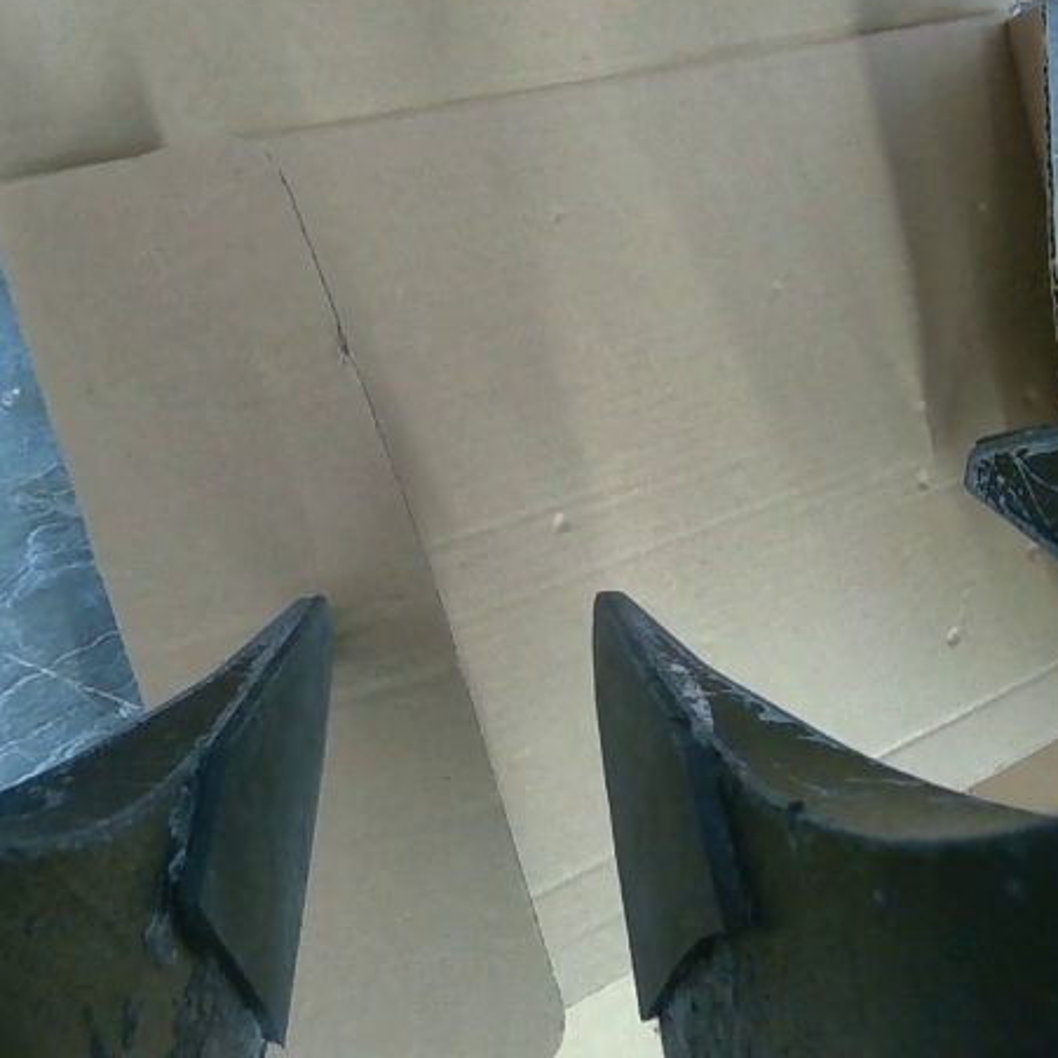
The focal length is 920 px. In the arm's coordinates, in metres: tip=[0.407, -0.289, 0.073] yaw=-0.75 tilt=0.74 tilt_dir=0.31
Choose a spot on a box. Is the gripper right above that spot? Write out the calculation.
Box: at (475, 282)
Spot straight below the gripper: (387, 559)
Gap right in the picture ≈ 0.024 m
Gap up in the picture ≈ 0.051 m
Picture right, in the arm's axes = (cos(yaw), sin(yaw)) = (cos(-0.75), sin(-0.75)) = (0.732, -0.682)
Picture up, in the arm's axes = (-sin(yaw), cos(yaw)) = (0.682, 0.732)
Move = gap right * picture right + gap up * picture up = 0.024 * (0.732, -0.682) + 0.051 * (0.682, 0.732) = (0.052, 0.021) m
New position = tip + move = (0.407, -0.289) + (0.052, 0.021) = (0.459, -0.268) m
Length of the move = sqrt(0.052^2 + 0.021^2) = 0.056 m
Lined up (within 0.02 m)? 0.056 >= 0.02, so no
